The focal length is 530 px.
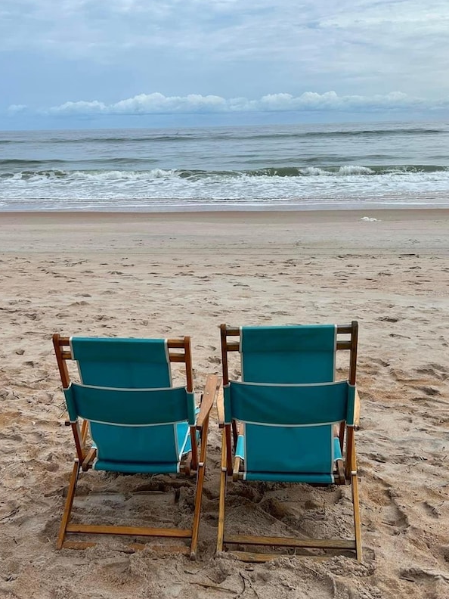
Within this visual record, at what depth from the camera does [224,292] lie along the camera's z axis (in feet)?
20.4

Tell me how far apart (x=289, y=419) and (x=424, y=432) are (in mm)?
1347

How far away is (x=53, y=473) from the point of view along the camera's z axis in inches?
121

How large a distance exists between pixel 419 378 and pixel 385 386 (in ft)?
0.98

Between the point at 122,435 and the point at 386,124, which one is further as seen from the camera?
the point at 386,124

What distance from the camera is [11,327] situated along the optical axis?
5216 mm

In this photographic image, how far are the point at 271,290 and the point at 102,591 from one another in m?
4.36

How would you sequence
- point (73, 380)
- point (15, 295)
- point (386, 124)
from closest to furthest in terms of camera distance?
point (73, 380) < point (15, 295) < point (386, 124)

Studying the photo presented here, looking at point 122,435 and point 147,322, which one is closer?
point 122,435

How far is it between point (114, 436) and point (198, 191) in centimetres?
1436

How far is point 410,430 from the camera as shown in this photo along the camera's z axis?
11.1 feet

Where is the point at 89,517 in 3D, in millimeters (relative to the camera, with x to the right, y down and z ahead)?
(-688, 1111, 2718)

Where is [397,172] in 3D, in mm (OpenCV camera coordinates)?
(6206, -4578, 19084)

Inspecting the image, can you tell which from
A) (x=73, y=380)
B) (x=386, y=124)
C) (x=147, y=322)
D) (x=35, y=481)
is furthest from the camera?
(x=386, y=124)

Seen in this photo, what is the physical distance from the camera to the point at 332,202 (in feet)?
44.5

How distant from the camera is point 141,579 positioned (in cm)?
232

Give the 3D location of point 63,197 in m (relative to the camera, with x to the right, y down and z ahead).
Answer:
(-4.79, -3.03, 15.78)

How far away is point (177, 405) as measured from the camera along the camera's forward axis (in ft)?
8.15

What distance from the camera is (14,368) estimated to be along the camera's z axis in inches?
170

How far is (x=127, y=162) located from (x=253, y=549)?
23.8 metres

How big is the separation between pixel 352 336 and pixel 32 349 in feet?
10.9

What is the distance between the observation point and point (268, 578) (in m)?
2.30
